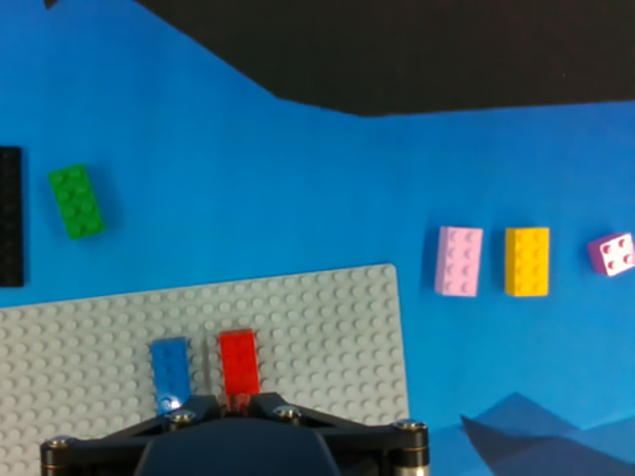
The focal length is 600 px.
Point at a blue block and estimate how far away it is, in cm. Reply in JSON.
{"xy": [169, 349], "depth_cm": 27.5}
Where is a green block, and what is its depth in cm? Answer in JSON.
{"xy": [69, 179], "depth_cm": 27.0}
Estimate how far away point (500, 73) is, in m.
0.284
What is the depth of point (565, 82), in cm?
28.6
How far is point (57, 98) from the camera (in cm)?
27.4
